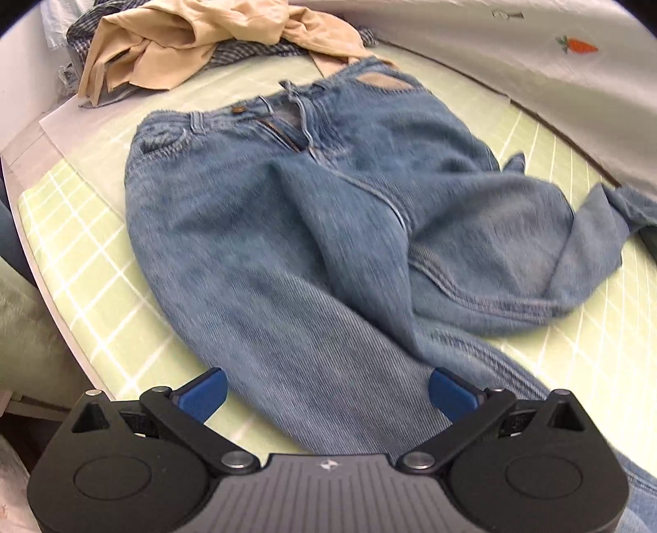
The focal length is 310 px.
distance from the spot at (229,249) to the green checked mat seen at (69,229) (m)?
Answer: 0.175 meters
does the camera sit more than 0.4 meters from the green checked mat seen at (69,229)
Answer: no
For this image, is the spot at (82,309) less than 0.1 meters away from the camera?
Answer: no
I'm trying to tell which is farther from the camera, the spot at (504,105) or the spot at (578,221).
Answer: the spot at (504,105)
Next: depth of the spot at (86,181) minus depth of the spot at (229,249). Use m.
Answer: 0.044 meters
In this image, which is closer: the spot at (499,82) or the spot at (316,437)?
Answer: the spot at (316,437)
